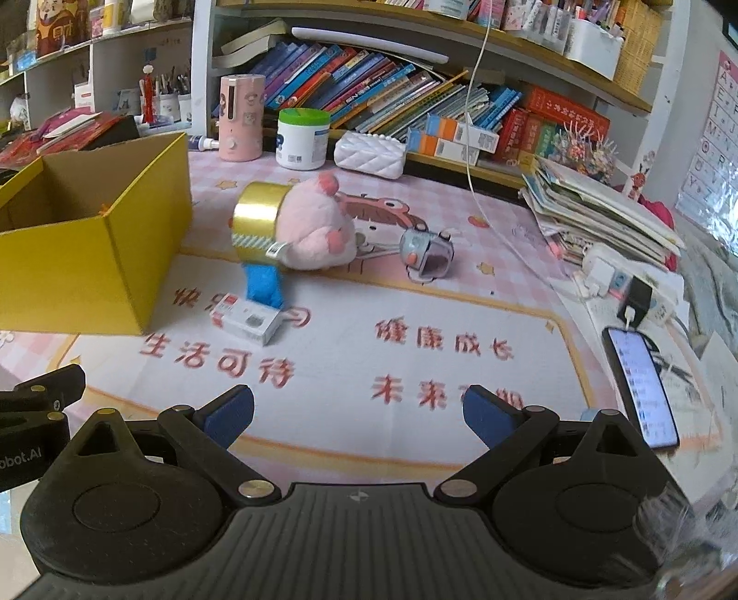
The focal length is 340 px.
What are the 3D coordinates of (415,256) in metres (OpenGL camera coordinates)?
(0.064, 0.055, -0.372)

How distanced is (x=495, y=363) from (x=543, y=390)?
0.056 metres

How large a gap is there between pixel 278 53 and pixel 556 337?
0.731 meters

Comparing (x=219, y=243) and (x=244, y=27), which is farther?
(x=244, y=27)

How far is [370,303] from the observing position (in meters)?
0.340

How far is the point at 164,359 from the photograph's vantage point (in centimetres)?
25.1

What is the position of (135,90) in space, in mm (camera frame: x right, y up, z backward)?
(-649, 632, -700)

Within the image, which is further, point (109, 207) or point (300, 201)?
point (109, 207)

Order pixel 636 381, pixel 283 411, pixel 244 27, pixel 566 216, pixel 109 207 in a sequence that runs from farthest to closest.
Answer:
pixel 244 27 → pixel 566 216 → pixel 109 207 → pixel 636 381 → pixel 283 411

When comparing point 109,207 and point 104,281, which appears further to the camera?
point 109,207

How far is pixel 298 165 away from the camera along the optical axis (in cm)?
55.8

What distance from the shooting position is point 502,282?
0.408 metres

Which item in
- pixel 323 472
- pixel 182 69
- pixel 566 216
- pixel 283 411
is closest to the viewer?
pixel 323 472

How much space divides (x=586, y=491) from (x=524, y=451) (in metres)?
0.020

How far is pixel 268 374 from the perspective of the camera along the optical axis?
0.260m

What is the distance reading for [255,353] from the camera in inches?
10.76

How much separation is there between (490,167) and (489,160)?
1.7cm

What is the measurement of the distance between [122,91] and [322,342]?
96.6cm

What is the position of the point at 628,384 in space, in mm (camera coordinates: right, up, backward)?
(285, -81, -272)

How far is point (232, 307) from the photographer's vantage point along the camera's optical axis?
285 millimetres

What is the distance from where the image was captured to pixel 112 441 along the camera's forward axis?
0.222 feet

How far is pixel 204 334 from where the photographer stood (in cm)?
27.7

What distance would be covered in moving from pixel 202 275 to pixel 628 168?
2.730 ft
